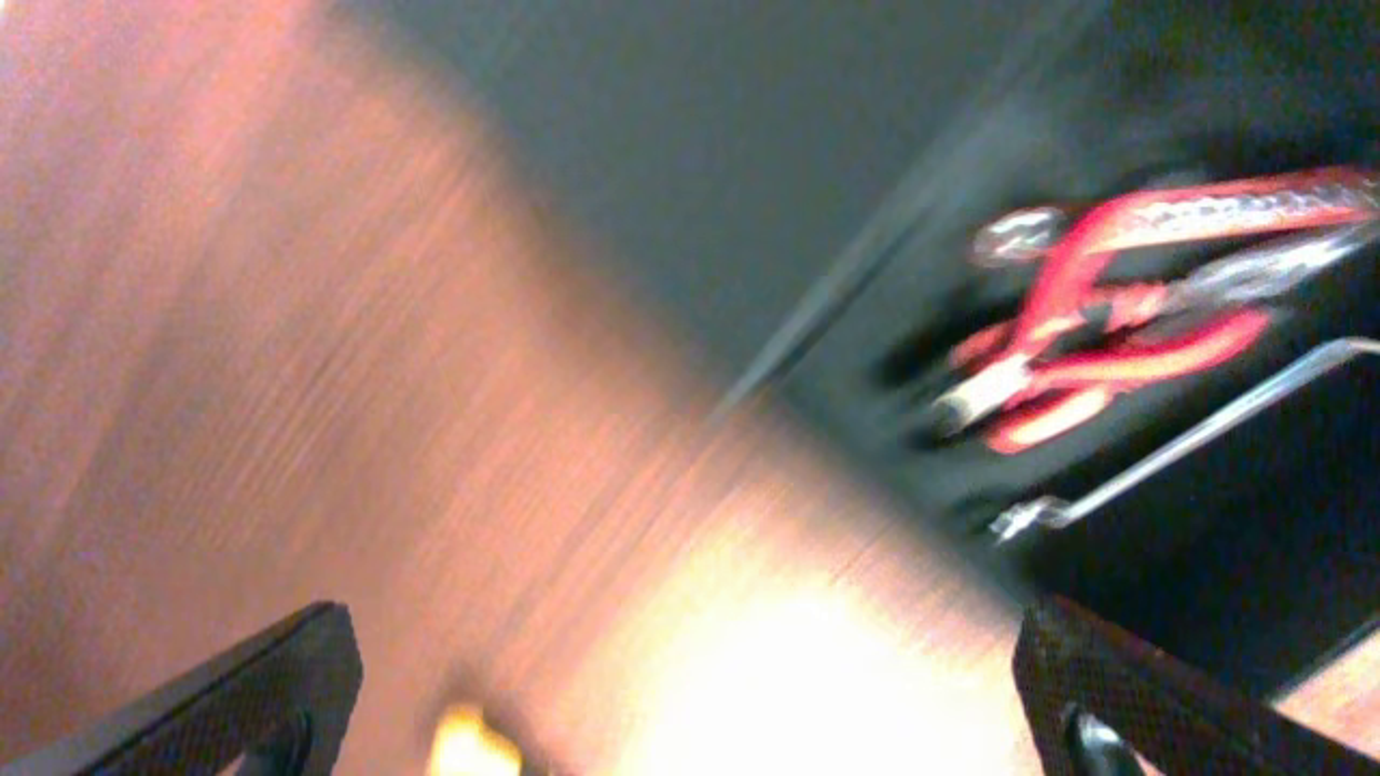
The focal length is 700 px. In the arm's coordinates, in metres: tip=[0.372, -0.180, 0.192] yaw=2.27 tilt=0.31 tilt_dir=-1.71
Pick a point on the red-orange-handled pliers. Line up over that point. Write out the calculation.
Red-orange-handled pliers: pixel (1046, 391)
Spot straight below the gripper: (794, 364)
Error right in the picture ≈ 0.095 m
Error up in the picture ≈ -0.003 m
Picture right, in the arm's axes = (cos(yaw), sin(yaw)) = (cos(2.27), sin(2.27)) = (-0.644, 0.765)
Picture up, in the arm's axes = (-sin(yaw), cos(yaw)) = (-0.765, -0.644)
Move = error right × picture right + error up × picture up = 0.095 × (-0.644, 0.765) + (-0.003) × (-0.765, -0.644) = (-0.059, 0.075) m
Goal = tip + move = (0.372, -0.180) + (-0.059, 0.075) = (0.313, -0.105) m
Length of the move = √((-0.059)² + 0.075²) = 0.095 m
Lined up already (within 0.02 m)? 0.095 ≥ 0.02, so no
